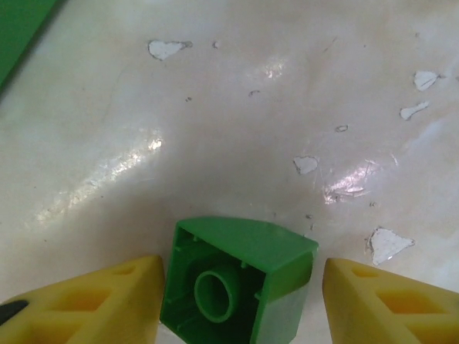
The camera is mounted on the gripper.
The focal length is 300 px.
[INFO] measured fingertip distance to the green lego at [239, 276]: 1.3 cm
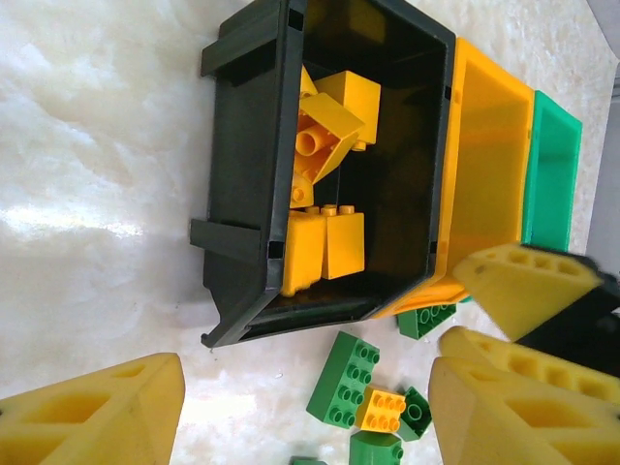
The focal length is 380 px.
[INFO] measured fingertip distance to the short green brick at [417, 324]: 24.9 cm
